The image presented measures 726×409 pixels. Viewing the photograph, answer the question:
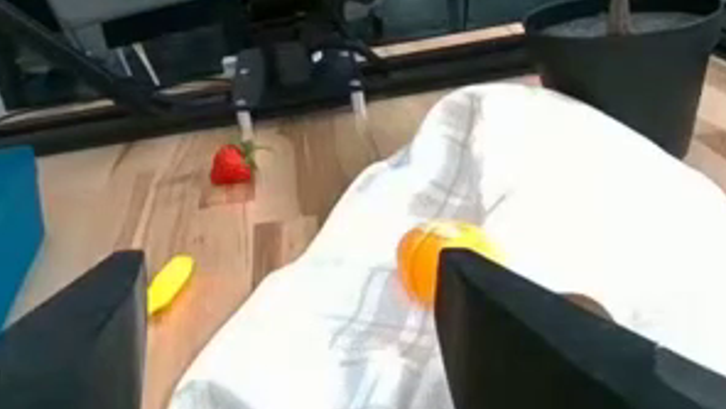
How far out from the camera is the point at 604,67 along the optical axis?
522 mm

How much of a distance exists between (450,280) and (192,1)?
1.107 m

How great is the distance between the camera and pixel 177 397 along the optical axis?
1.269 feet

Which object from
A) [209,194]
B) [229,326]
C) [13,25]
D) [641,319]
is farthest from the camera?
[13,25]

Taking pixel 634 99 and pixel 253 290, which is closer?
pixel 253 290

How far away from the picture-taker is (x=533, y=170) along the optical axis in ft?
1.646

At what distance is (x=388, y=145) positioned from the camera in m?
0.658

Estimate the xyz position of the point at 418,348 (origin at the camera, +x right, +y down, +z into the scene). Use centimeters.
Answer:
(2.5, 6.9, 40.0)

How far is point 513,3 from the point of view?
3992 mm

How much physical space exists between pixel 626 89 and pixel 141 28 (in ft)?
2.601

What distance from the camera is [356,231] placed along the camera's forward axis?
1.720 ft

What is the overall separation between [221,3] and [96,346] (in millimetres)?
1142

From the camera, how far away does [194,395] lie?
0.387m

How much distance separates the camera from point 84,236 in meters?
0.572

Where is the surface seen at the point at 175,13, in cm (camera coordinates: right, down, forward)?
(-27.7, -28.3, 113.3)

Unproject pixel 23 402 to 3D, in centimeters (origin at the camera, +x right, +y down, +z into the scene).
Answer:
(-2.7, 1.6, 6.1)

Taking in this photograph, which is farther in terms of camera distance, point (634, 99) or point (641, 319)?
point (634, 99)

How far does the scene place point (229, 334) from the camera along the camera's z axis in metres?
0.433

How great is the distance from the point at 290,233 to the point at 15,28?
1.198 ft

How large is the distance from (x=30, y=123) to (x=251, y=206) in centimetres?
33.9

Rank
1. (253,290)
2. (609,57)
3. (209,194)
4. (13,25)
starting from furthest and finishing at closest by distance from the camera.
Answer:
(13,25), (209,194), (609,57), (253,290)

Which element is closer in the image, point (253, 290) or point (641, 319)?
point (641, 319)

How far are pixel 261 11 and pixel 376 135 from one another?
6.48 inches
